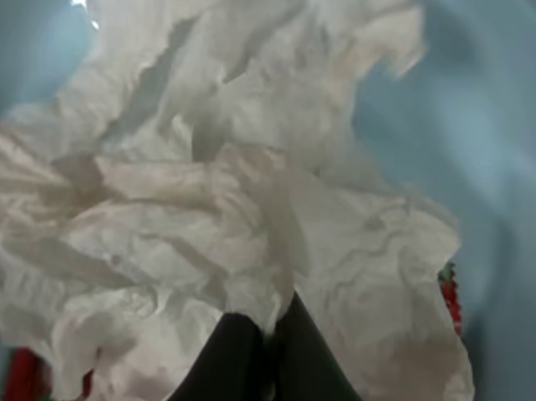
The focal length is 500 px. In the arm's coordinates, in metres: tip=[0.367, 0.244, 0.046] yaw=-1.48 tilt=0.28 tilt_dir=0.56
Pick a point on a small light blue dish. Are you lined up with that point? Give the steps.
Small light blue dish: at (478, 128)
Going straight down, the gripper lands at: (289, 213)
Offset right in the picture ≈ 0.051 m
Offset up in the picture ≈ 0.027 m
Picture right, in the arm's axes = (cos(yaw), sin(yaw)) = (cos(-1.48), sin(-1.48)) = (0.091, -0.996)
Picture up, in the arm's axes = (-sin(yaw), cos(yaw)) = (0.996, 0.091)
Move = offset right · picture right + offset up · picture up = 0.051 · (0.091, -0.996) + 0.027 · (0.996, 0.091) = (0.032, -0.048) m
New position = tip + move = (0.367, 0.244) + (0.032, -0.048) = (0.399, 0.196) m
Length of the move = √(0.032² + (-0.048)²) = 0.058 m
Lined up (within 0.02 m)? 0.058 ≥ 0.02, so no
